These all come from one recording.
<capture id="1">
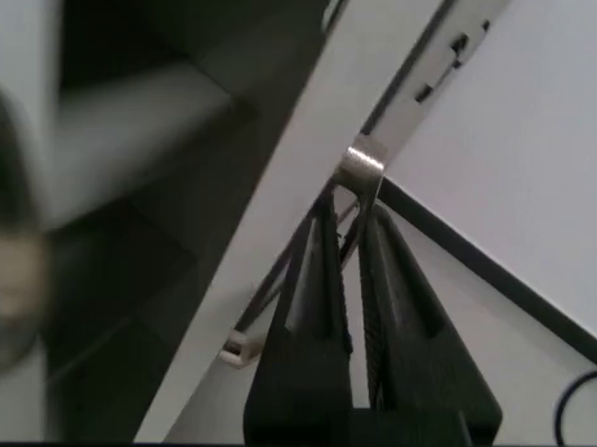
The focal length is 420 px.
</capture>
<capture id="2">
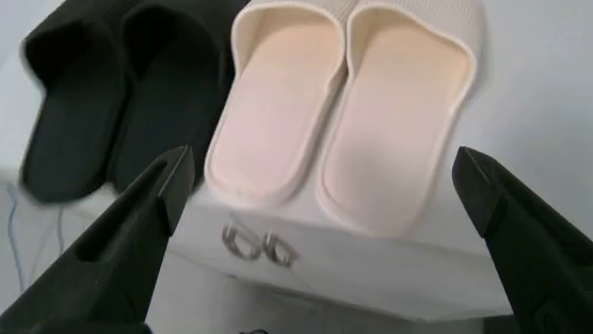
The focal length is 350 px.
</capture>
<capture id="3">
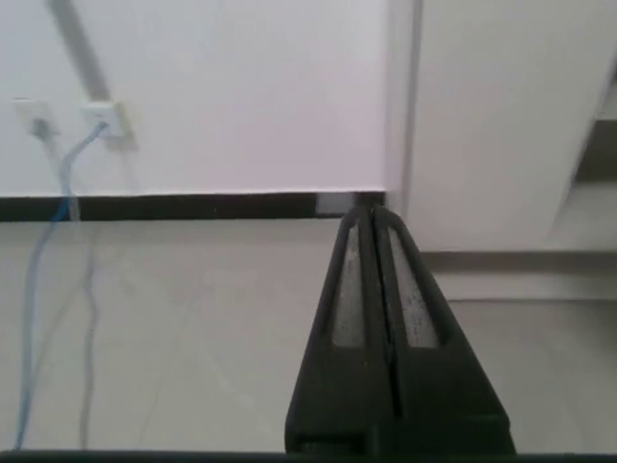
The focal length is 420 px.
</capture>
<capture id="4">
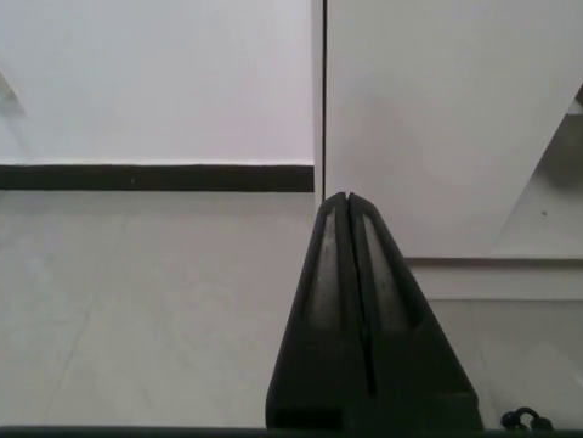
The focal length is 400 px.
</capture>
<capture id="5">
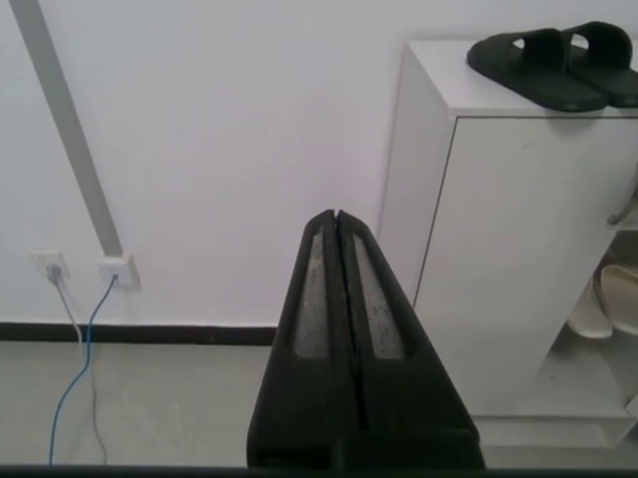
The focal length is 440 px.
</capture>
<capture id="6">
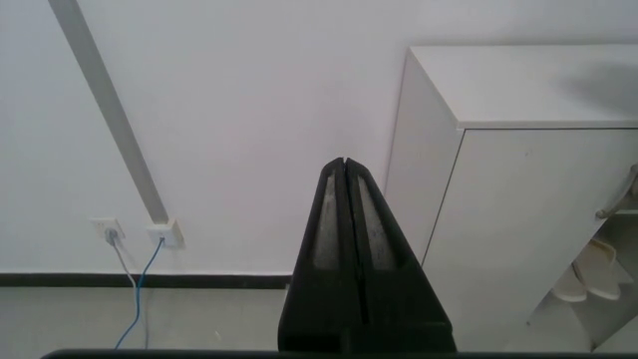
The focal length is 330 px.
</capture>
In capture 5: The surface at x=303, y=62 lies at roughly 599 millimetres from the camera.
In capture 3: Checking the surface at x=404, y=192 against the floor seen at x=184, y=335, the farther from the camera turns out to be the floor seen at x=184, y=335.
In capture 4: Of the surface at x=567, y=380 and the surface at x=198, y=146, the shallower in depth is the surface at x=567, y=380.
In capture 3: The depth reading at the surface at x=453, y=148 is 491 millimetres.
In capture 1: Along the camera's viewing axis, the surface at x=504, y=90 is 699 millimetres out.
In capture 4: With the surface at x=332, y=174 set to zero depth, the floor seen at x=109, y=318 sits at 202 millimetres.
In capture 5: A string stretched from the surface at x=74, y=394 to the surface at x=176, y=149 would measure 567 millimetres.
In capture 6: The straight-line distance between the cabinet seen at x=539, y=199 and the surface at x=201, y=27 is 502 millimetres.
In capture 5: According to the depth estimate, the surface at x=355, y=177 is 709 millimetres from the camera.
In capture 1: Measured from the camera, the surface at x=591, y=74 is 640 millimetres away.
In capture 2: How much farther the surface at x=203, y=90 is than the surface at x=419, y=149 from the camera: 70 millimetres.
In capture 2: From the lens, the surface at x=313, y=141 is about 285 millimetres away.
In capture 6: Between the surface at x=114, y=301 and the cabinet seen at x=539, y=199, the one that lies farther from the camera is the surface at x=114, y=301.
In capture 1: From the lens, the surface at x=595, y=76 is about 639 millimetres away.
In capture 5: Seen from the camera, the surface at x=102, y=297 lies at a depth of 851 millimetres.
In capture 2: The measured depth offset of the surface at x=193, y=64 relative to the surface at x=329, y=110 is 51 millimetres.
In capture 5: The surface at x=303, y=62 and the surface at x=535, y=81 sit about 304 millimetres from each other.
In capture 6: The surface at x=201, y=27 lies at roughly 473 millimetres from the camera.
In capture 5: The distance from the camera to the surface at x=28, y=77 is 584 millimetres.
